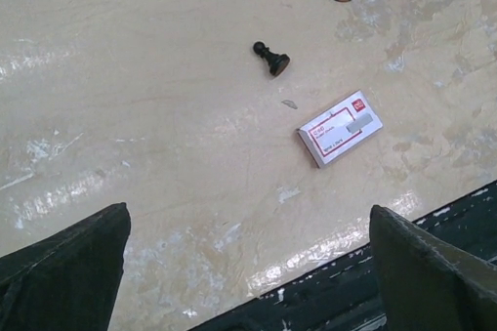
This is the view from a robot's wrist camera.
To reach the black pawn near (278, 60), the hand has to go right.
The gripper's remaining advance to be level with the black pawn near (278, 60) is 8.2 inches.
